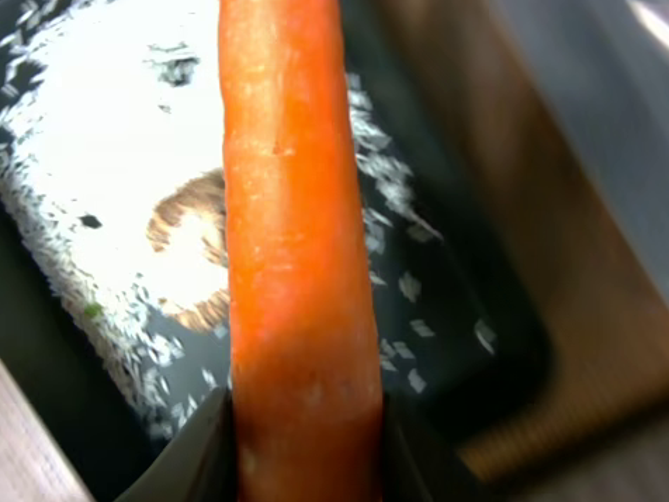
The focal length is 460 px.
Q1. Depth of pixel (415,277) from the viewer? (Unit: mm) Roughly is fine.
A1. 208 millimeters or so.

Q2. Between pixel (624,203) and pixel (627,376), how far is it? (Unit: mm) Roughly is fine.
A2. roughly 81 millimeters

Q3. What depth would a depth sensor at the camera report for pixel (23,279)? (Unit: mm) Roughly is fine.
A3. 198 millimeters from the camera.

Q4. Along the viewing direction, how far away is pixel (627,376)? (Unit: mm) Roughly is fine.
A4. 218 millimeters from the camera.

Q5. How far from pixel (659,418) is pixel (35,475)? (Unit: mm) Roughly is fine.
A5. 300 millimeters or so.

Q6. Find the real distance, not the image one, between pixel (575,280) and pixel (23,279). (Unit: mm) Roughly is fine.
A6. My estimate is 251 millimeters.

